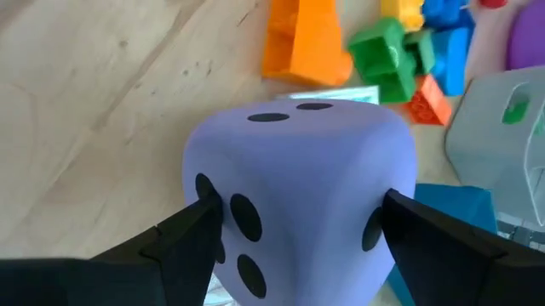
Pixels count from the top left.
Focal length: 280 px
How far into the scene is the spot at (x=367, y=95), counting from the camera?
a: 104 cm b: 227 cm c: 22 cm d: 47 cm

c

How far into the scene is the spot at (x=236, y=60), counting from the camera?
a: 25 cm b: 16 cm

b

How far into the scene is the spot at (x=384, y=181), counting from the camera?
a: 9 cm b: 16 cm

a

How far into the scene is the spot at (x=490, y=182), counting from the camera?
a: 261 cm b: 33 cm c: 132 cm d: 66 cm

b

